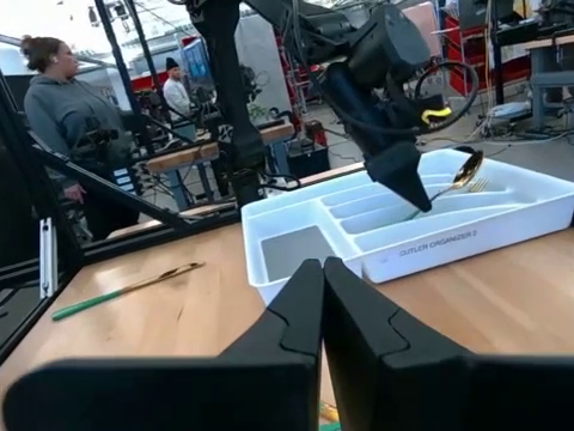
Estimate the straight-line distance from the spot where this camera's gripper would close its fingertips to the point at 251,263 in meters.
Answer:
0.362

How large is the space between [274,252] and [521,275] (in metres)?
0.323

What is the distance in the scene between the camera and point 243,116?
68.9 centimetres

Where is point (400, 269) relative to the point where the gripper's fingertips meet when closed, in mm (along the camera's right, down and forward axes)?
(115, 42, 321)

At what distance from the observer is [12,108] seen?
25.55 inches

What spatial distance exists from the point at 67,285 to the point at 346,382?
0.735 meters

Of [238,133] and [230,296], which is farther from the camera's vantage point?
[238,133]

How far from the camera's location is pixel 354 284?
0.087m

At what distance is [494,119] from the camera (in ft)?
12.575

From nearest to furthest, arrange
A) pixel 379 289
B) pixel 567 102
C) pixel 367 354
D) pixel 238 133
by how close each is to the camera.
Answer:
pixel 367 354
pixel 379 289
pixel 238 133
pixel 567 102

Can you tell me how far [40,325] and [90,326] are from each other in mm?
105

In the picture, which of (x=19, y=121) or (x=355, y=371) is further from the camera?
(x=19, y=121)

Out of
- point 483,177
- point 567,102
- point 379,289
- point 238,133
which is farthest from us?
point 567,102

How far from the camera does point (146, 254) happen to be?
2.418 feet

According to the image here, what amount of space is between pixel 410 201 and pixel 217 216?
404mm

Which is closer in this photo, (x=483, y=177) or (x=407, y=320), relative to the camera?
(x=407, y=320)

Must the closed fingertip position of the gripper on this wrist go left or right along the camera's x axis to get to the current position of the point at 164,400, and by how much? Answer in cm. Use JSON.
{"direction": "left", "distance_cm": 2.1}

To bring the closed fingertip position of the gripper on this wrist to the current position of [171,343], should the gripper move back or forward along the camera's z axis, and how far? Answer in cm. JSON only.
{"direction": "forward", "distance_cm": 33.1}

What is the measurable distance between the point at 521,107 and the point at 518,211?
405.9 cm

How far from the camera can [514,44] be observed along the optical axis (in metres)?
3.406

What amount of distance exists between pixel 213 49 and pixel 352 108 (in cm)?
29.9

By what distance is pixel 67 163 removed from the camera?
674 mm

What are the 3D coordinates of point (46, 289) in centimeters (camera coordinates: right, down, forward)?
(-40.7, 12.4, 65.3)

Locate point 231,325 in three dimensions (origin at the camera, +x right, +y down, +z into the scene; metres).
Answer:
(-0.063, 0.124, 0.443)

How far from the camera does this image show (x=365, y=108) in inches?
17.96

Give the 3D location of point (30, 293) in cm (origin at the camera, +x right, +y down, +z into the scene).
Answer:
(-45.0, 13.8, 67.7)

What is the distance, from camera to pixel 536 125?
3.580 metres
